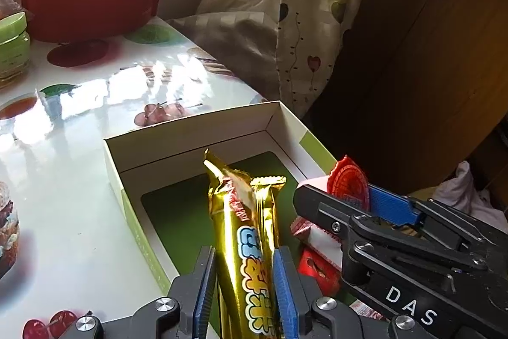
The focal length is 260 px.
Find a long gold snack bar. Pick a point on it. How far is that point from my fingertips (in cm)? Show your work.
Where the fingertips would meet: at (241, 255), depth ≈ 13.1 cm
Long gold snack bar: at (247, 329), depth ≈ 9.0 cm
Forward = object depth - fingertip depth = 9.0 - 13.1 = -4.1 cm
Right of the fingertips ≈ 0.2 cm
Down from the fingertips ≈ 2.0 cm
Total distance = √(forward² + right² + down²) = √((-4.1)² + 0.2² + 2.0²) = 4.6 cm
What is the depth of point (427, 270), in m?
0.074
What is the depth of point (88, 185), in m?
0.157
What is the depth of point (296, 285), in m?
0.088
